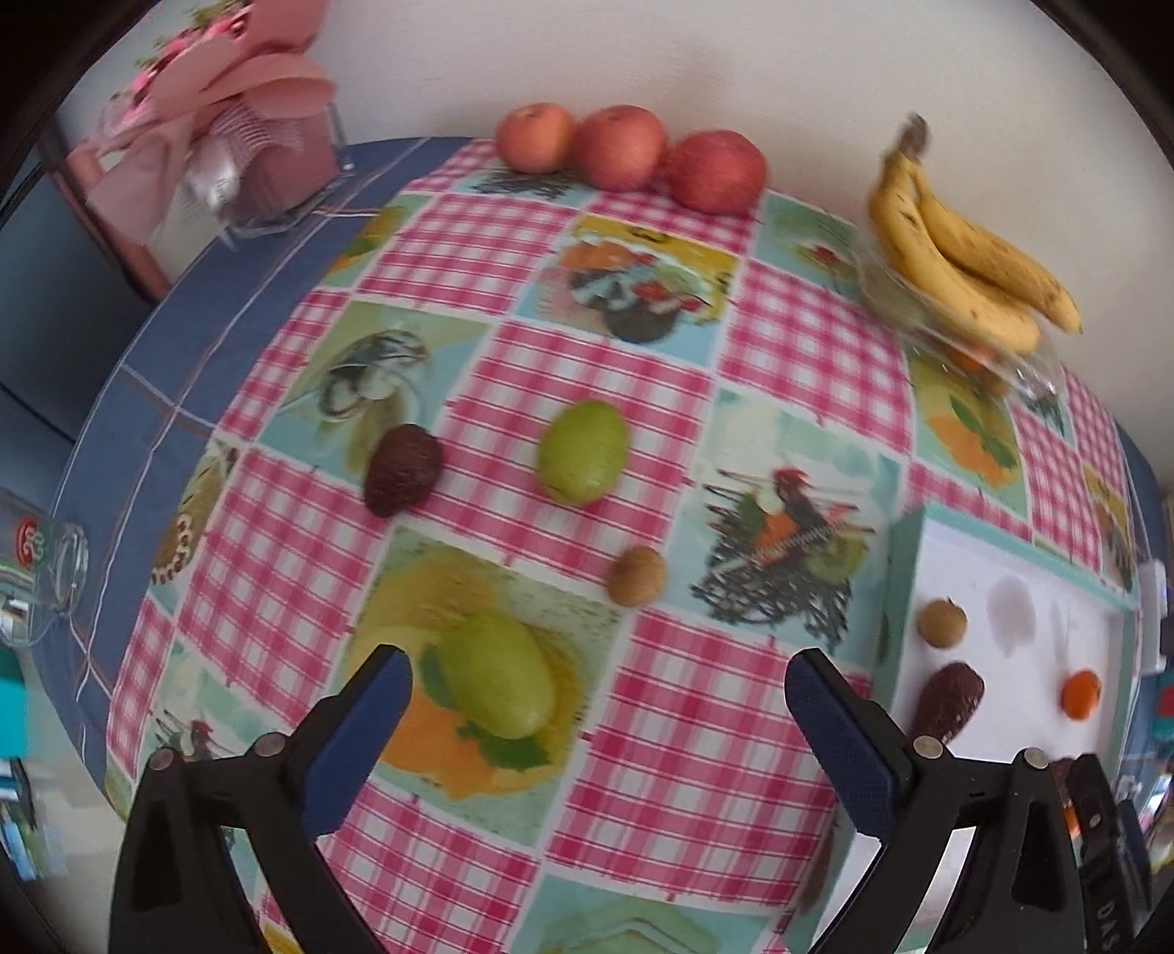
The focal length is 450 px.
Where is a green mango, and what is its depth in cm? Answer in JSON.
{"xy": [500, 687], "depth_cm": 14.8}
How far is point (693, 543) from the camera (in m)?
0.20
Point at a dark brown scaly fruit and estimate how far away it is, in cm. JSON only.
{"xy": [402, 470], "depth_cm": 18.1}
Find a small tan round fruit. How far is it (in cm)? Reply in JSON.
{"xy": [637, 577], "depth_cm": 17.6}
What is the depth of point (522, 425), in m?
0.22
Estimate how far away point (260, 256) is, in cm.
27.9
